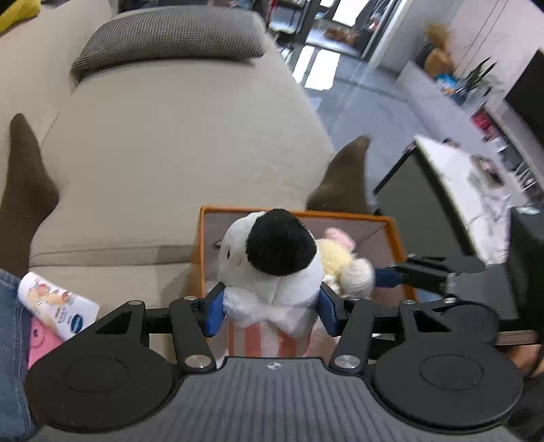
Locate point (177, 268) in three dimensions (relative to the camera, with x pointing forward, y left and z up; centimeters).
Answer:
(28.4, 11.4, -4.4)

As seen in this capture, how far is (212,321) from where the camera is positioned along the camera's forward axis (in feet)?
0.33

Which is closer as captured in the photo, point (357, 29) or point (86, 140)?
point (86, 140)

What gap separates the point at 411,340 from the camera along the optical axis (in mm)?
64

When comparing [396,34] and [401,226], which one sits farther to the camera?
[396,34]

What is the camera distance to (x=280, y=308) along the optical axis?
12.5 cm

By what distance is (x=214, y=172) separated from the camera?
359 mm

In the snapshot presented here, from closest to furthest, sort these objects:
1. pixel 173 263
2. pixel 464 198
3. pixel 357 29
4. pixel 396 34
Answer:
pixel 173 263 → pixel 464 198 → pixel 396 34 → pixel 357 29

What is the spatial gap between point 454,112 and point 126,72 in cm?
229.8

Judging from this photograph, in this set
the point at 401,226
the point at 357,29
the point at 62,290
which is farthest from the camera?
the point at 357,29

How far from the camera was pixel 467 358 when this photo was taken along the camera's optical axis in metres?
0.05

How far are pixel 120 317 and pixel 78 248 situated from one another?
0.25 meters

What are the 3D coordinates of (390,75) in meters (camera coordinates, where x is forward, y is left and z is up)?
(2.154, -1.236, 1.662)

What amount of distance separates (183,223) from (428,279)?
0.28m

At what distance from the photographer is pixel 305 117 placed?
511 millimetres

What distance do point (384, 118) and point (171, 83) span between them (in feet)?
5.18

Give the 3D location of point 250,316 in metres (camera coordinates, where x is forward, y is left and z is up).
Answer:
(0.124, 0.012, -0.042)

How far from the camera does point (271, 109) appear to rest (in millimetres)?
483

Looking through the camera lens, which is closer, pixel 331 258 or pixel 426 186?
pixel 331 258

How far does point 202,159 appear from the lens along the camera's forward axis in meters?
0.36

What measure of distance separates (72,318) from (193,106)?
404 millimetres

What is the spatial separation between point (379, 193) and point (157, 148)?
0.77 meters

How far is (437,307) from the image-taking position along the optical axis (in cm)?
13.2
